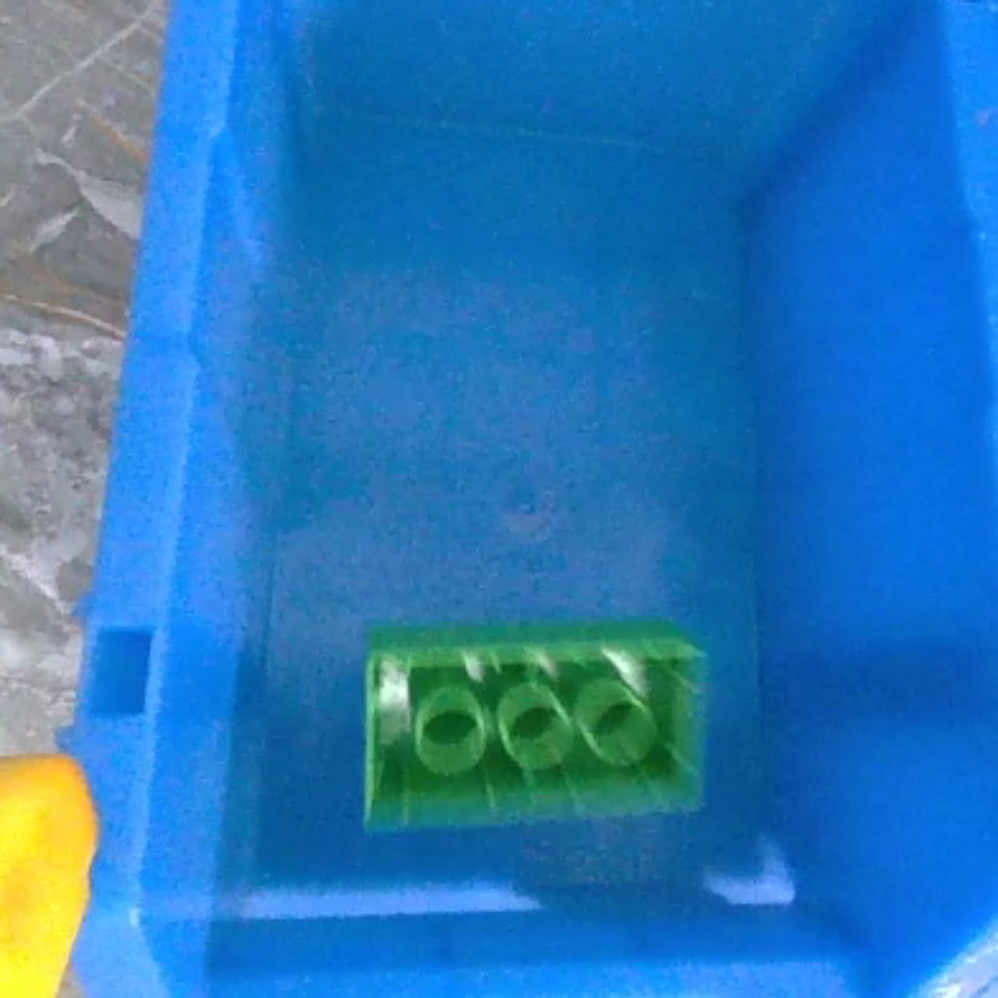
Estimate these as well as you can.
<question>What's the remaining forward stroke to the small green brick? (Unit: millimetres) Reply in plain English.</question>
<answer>80 millimeters along the approach axis.</answer>
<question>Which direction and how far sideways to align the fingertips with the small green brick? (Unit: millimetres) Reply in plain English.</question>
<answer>That's 16 millimeters left.</answer>
